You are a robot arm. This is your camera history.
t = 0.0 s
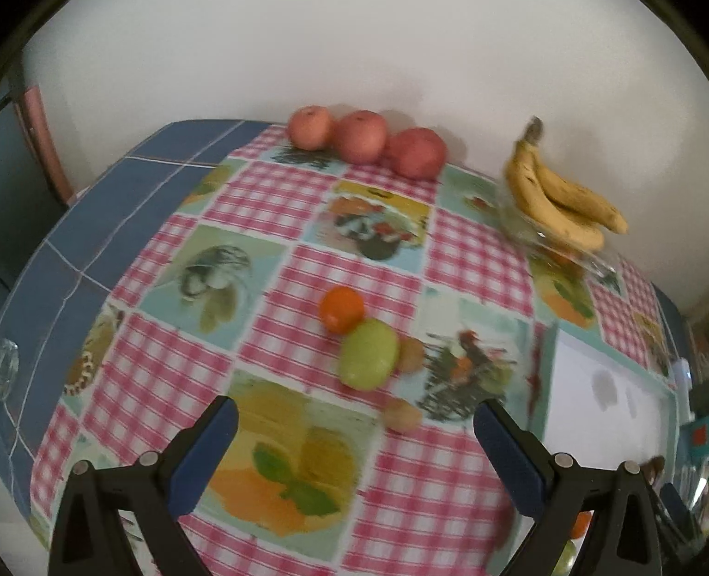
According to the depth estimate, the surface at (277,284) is 247 mm from the camera.
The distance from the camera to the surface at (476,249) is 296 mm.
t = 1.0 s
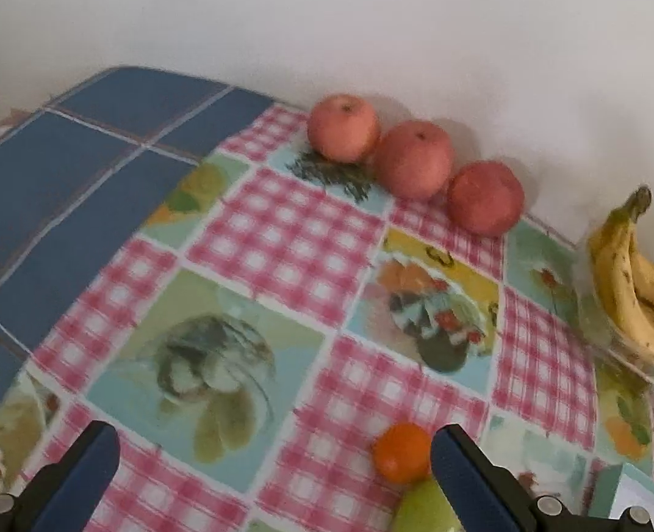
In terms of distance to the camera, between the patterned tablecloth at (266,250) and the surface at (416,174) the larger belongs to the surface at (416,174).
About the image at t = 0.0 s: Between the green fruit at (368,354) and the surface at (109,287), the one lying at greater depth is the surface at (109,287).
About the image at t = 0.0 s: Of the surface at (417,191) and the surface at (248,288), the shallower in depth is the surface at (248,288).
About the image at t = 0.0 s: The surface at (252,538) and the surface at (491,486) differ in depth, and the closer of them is the surface at (252,538).
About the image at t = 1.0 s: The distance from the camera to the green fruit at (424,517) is 162 mm.
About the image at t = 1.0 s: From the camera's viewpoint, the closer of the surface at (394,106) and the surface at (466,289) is the surface at (466,289).
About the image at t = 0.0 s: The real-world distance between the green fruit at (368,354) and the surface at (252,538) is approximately 160 mm.
